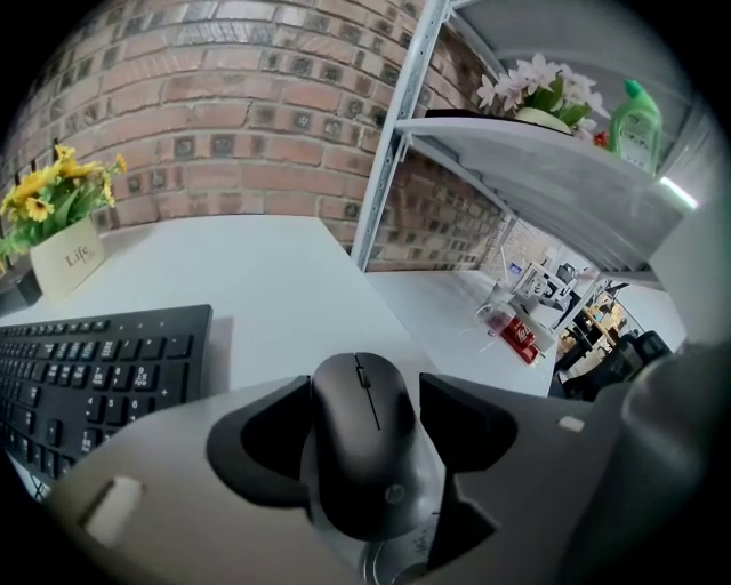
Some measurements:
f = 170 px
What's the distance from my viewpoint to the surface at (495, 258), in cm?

93.7 cm.

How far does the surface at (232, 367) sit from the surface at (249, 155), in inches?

15.0 in.

